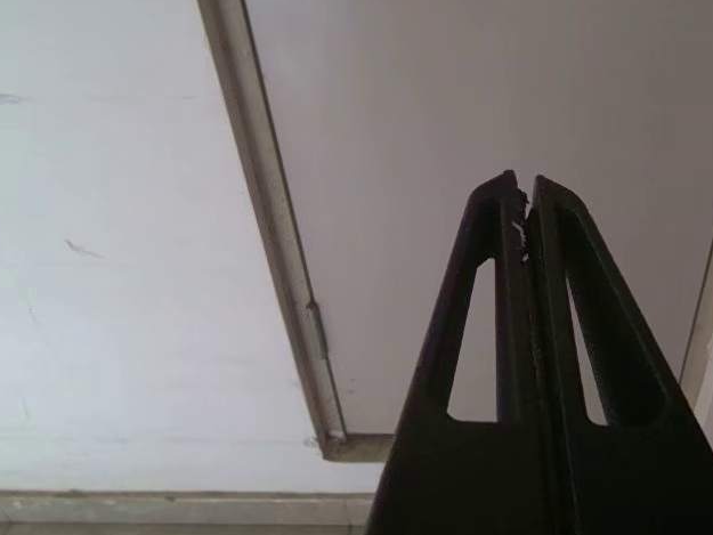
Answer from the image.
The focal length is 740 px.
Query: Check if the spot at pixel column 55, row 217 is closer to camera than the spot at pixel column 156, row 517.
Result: Yep.
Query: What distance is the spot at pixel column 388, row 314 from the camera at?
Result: About 99.6 centimeters.
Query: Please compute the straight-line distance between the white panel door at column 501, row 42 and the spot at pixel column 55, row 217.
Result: About 55.5 centimeters.
